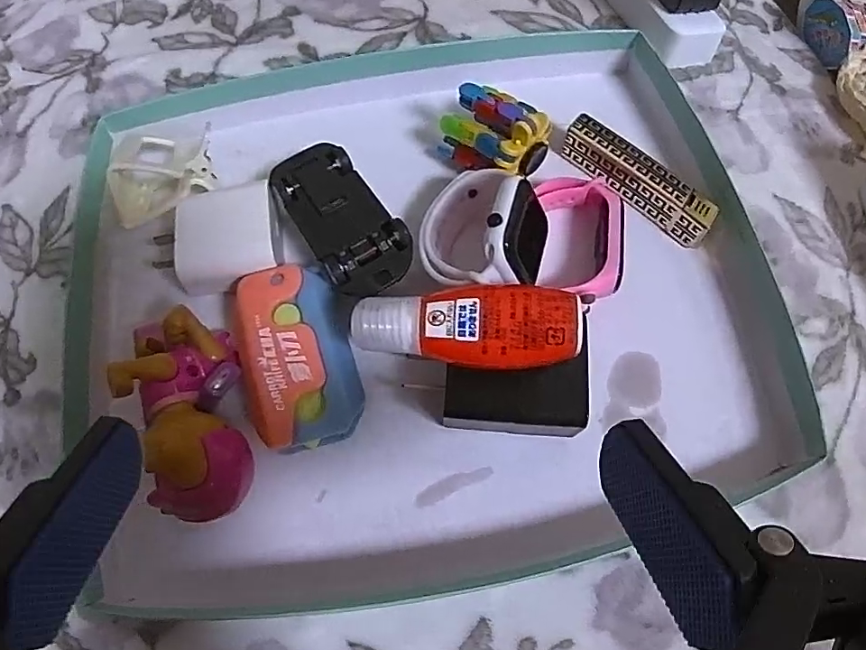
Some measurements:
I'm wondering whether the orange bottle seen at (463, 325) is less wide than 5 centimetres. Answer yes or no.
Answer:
Yes
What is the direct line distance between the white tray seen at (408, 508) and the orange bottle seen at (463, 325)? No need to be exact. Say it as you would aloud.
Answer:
Eight centimetres
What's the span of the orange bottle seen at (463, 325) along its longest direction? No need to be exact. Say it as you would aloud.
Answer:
Eight centimetres
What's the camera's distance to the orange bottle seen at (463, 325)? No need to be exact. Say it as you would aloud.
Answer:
Seventeen centimetres
